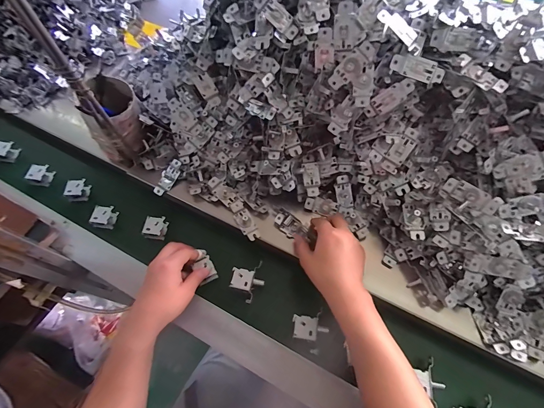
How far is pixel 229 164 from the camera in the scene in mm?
478

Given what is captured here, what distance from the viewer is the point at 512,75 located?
0.354m

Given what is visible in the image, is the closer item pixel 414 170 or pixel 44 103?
pixel 414 170

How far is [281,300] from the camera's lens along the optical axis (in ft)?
1.703

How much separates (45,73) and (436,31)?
0.697 metres

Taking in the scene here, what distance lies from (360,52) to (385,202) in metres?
0.203

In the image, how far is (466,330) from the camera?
1.327 ft

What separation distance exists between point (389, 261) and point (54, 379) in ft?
3.486

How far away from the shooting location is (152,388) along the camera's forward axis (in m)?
1.003

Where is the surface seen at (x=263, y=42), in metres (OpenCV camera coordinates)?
(-0.011, -0.206, 0.386)

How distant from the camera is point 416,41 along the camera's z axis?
36.5 centimetres

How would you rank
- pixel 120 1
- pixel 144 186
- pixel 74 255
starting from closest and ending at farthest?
pixel 74 255, pixel 144 186, pixel 120 1

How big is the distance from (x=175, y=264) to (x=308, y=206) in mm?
215

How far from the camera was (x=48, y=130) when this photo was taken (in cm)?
59.6

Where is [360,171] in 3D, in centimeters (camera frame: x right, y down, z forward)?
(13.5, -5.0, 46.2)

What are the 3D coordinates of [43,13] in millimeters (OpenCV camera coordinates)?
(-478, -399, 631)

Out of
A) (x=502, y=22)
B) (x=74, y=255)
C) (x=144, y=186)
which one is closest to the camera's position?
(x=502, y=22)

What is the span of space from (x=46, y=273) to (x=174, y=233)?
0.675ft

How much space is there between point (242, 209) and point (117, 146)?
8.75 inches

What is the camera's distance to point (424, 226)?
0.410m

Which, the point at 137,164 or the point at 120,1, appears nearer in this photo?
the point at 137,164

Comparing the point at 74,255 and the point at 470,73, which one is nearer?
the point at 470,73

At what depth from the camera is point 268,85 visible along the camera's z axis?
0.404 m
